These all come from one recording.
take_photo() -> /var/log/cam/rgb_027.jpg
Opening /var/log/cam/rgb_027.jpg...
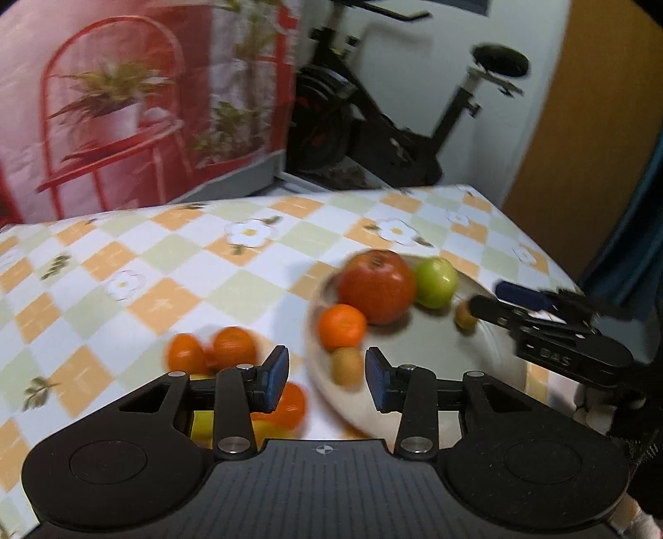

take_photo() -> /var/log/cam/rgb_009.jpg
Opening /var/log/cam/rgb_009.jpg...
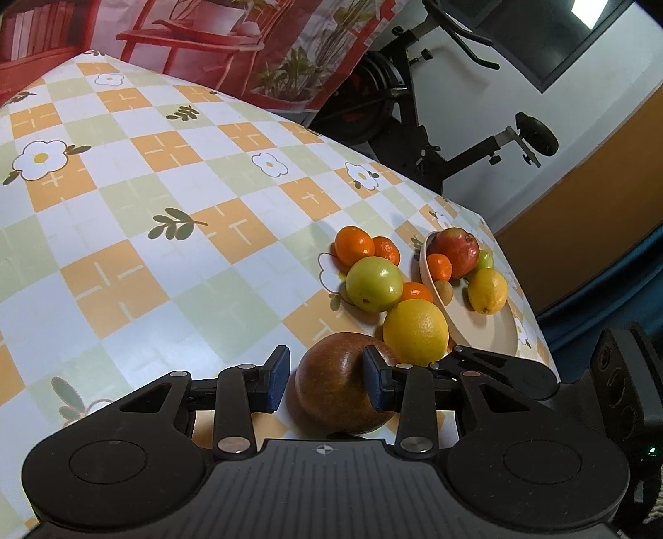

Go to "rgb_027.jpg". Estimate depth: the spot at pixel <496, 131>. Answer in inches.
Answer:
41.5
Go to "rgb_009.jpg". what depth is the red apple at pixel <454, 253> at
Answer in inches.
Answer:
13.8
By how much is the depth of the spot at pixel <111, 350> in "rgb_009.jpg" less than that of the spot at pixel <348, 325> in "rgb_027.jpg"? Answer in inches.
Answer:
3.5
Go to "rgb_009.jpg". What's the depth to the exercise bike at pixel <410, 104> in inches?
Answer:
44.7
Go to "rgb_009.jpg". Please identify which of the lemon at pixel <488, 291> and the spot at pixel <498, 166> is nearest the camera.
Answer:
lemon at pixel <488, 291>
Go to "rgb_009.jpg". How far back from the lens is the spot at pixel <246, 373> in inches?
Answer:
4.1
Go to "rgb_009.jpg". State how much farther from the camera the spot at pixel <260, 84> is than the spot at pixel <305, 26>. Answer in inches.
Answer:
5.6
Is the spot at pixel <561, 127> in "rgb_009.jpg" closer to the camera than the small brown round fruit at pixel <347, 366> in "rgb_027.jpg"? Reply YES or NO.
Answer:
NO
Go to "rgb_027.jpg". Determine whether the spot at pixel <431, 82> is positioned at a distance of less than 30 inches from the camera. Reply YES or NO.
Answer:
NO
